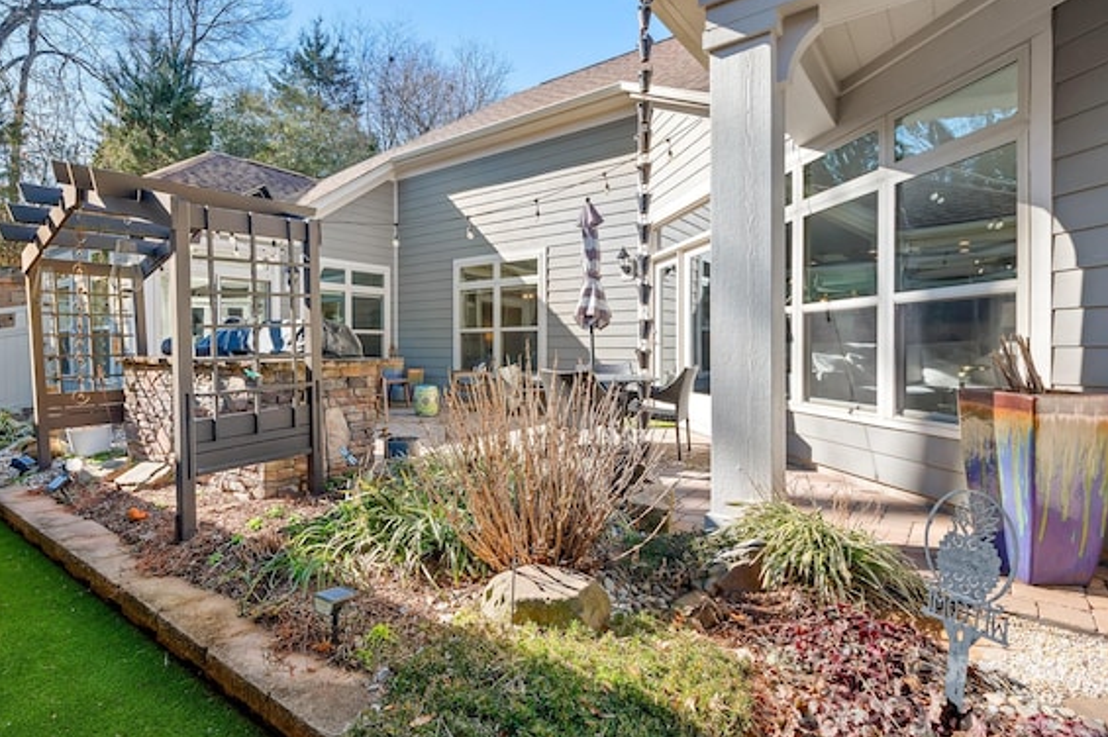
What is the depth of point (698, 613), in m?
2.314
